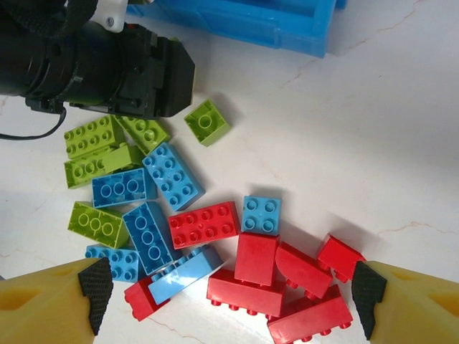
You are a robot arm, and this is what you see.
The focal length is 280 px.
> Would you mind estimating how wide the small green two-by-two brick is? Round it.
3 cm
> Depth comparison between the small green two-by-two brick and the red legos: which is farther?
The small green two-by-two brick
